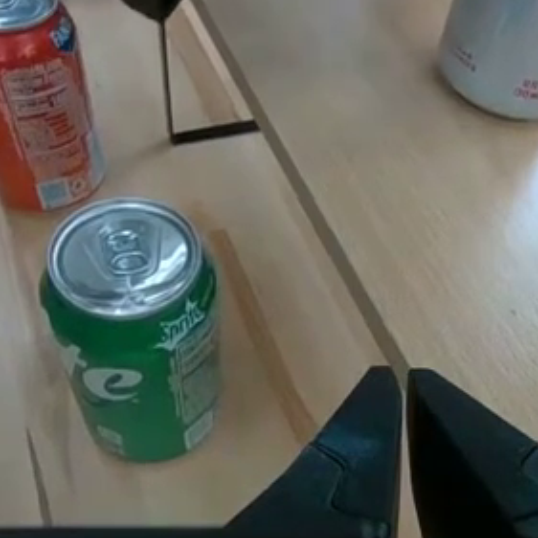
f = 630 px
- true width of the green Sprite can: 6 cm
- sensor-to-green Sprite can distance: 21 cm
